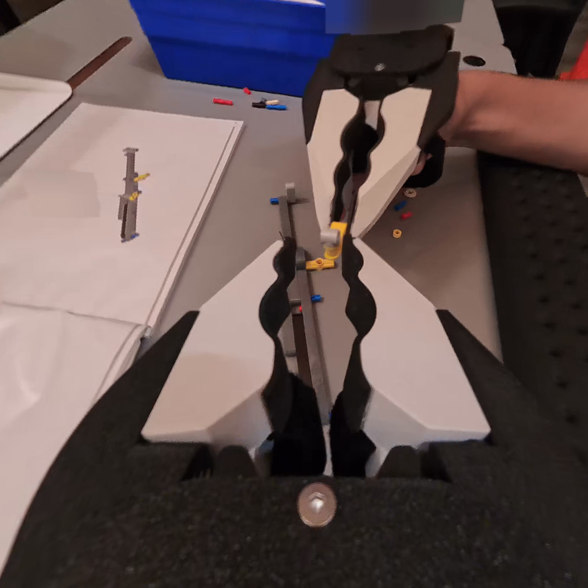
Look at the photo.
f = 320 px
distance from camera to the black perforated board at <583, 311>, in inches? I'd say 8.7 inches.
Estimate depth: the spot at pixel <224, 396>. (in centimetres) The camera is 7.3 centimetres from the spot at pixel <224, 396>.
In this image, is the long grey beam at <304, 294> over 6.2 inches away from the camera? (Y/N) Y
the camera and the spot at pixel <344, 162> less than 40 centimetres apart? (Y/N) Y
